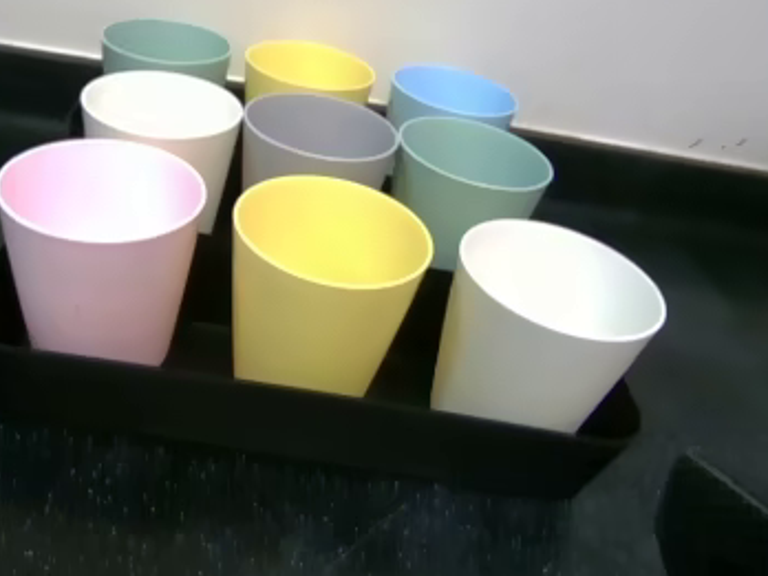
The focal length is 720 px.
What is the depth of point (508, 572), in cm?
26.7
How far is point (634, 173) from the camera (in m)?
0.538
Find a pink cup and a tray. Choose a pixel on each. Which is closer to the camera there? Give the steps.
Pink cup: at (102, 243), depth ≈ 24.9 cm
Tray: at (252, 429), depth ≈ 28.3 cm
Compare the depths: 24.9 < 28.3
Answer: pink cup
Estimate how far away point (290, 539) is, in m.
0.263
